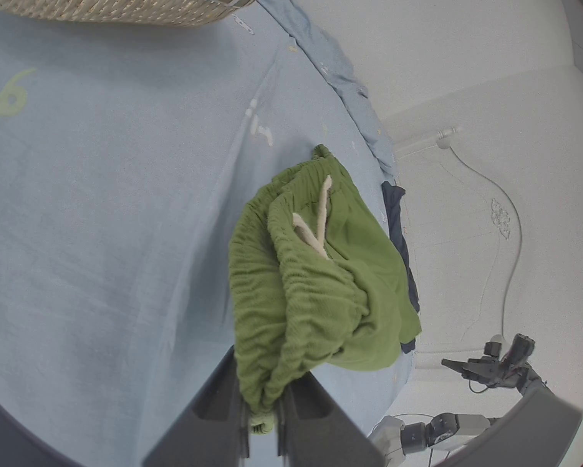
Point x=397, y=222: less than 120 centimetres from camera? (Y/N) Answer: Y
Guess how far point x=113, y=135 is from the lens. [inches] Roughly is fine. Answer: Maybe 3 inches.
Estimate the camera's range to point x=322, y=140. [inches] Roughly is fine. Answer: About 13 inches from the camera.
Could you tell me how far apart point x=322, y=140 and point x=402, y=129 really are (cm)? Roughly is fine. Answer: ~164 centimetres
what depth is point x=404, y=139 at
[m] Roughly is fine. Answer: I'd estimate 1.42 metres.
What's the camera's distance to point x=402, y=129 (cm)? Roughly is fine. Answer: It's 149 centimetres away.
